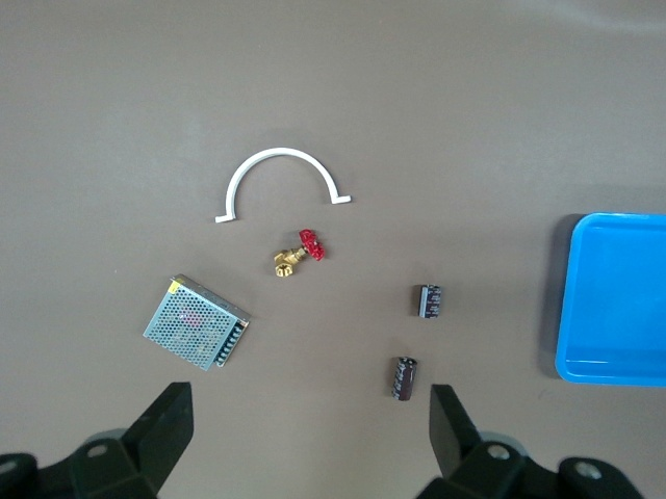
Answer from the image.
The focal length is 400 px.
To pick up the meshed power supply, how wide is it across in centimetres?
12.6
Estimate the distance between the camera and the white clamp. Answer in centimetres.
58.2
